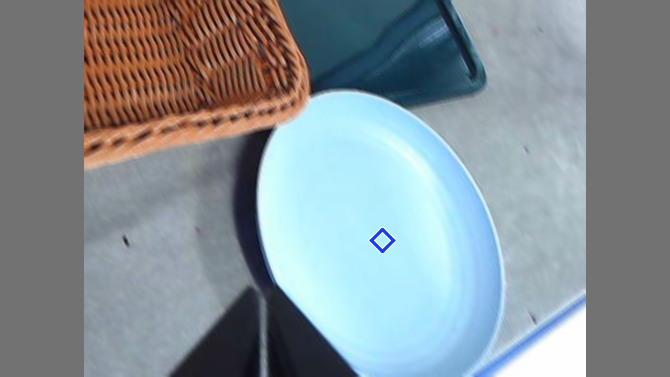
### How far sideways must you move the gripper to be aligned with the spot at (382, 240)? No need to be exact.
From here, 8 cm right.

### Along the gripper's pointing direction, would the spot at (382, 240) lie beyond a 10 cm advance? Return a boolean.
true

